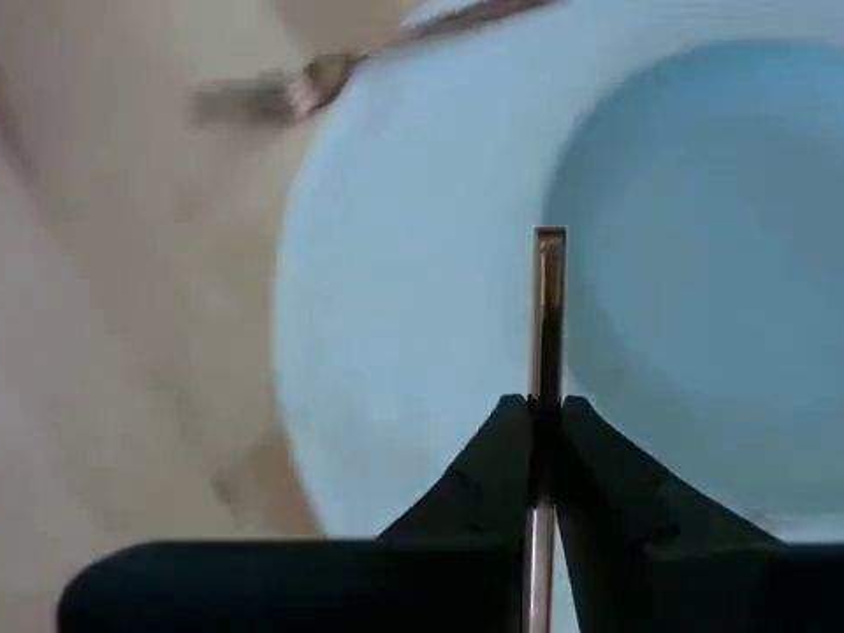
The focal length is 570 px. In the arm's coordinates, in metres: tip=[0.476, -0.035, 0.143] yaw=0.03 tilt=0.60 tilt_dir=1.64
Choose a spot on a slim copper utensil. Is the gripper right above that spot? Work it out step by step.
Slim copper utensil: at (547, 334)
Spot straight below the gripper: (522, 444)
Error right in the image ≈ 0.000 m
Error up in the image ≈ 0.014 m
Image right, in the arm's axes = (cos(yaw), sin(yaw)) = (cos(0.03), sin(0.03)) = (1.000, 0.030)
Image up, in the arm's axes = (-sin(yaw), cos(yaw)) = (-0.030, 1.000)
Move = error right · image right + error up · image up = 0.000 · (1.000, 0.030) + 0.014 · (-0.030, 1.000) = (0.000, 0.014) m
Goal = tip + move = (0.476, -0.035) + (0.000, 0.014) = (0.476, -0.021) m
Length of the move = √(0.000² + 0.014²) = 0.014 m
Lined up (within 0.02 m)? 0.014 < 0.02, so yes
